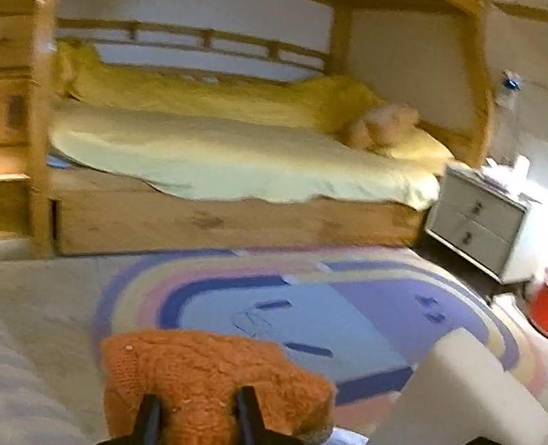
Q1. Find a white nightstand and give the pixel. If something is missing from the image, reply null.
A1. x=481, y=225

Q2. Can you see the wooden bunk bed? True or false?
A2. True

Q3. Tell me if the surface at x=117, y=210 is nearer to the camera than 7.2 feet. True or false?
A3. True

